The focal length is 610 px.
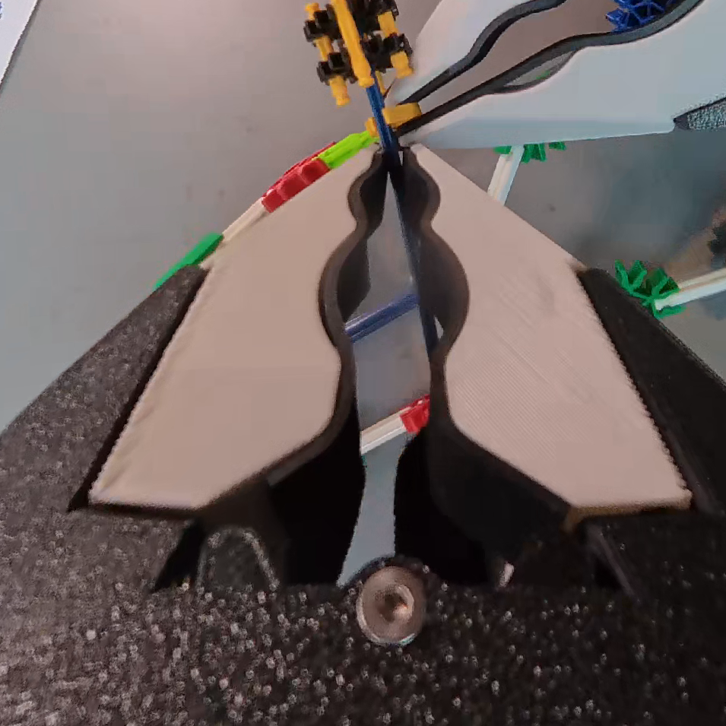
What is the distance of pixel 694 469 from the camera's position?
7.0 centimetres

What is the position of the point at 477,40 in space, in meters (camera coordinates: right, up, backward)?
(0.026, 0.072, -0.122)

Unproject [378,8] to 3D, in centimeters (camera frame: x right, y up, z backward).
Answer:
(0.4, 8.2, -12.7)

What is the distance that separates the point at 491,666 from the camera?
0.06 metres

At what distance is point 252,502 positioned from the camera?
71 millimetres

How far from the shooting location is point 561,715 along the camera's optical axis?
0.05 m

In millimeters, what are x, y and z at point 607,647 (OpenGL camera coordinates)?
(20, -22, -55)

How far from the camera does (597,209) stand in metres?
0.20

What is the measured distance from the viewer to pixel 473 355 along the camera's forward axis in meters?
0.08

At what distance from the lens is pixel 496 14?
0.386 feet

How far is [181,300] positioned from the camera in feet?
0.30

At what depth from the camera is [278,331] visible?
0.287ft
